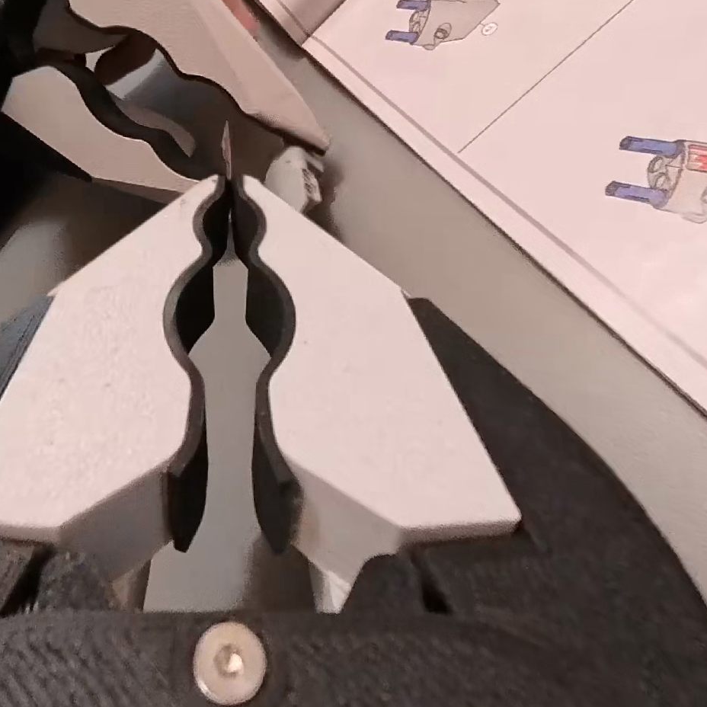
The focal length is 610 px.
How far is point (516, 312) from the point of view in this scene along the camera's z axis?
15.2cm

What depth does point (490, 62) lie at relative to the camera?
0.177m

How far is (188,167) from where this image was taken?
187mm

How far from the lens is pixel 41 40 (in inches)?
7.27

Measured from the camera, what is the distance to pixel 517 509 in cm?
7.5

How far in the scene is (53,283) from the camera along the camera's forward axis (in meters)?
0.266

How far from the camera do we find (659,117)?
149 millimetres

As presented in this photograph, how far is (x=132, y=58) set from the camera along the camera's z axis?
227mm
